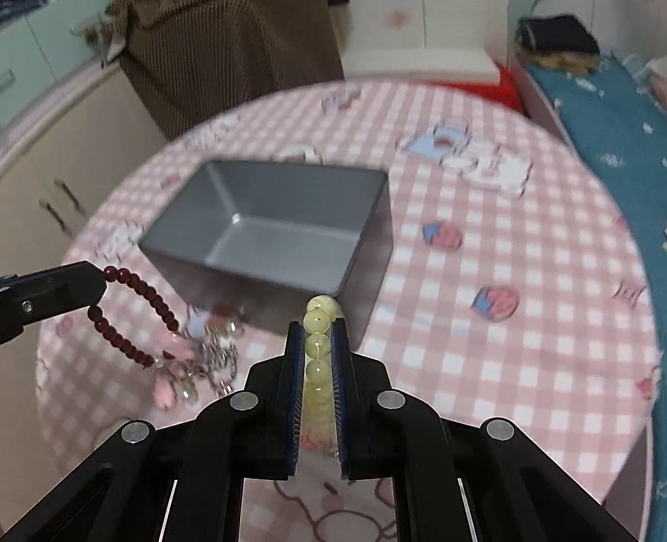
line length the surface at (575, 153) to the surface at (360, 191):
856 mm
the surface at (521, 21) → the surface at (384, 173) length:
1397 mm
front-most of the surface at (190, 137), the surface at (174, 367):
the surface at (174, 367)
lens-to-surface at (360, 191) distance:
226 mm
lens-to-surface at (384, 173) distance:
203 mm
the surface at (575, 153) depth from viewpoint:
737 mm
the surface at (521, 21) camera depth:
969 mm
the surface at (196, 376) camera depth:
218 mm
